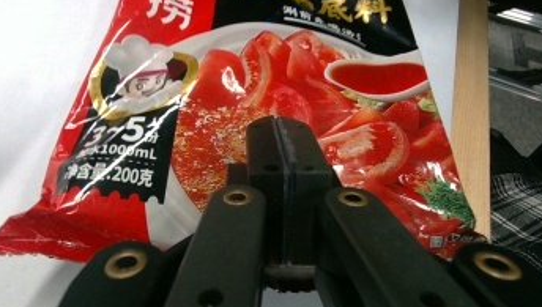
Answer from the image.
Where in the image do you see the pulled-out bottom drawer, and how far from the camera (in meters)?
No pulled-out bottom drawer in view, so I can't say.

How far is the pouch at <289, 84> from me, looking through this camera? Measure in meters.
It's roughly 0.126 m from the lens.

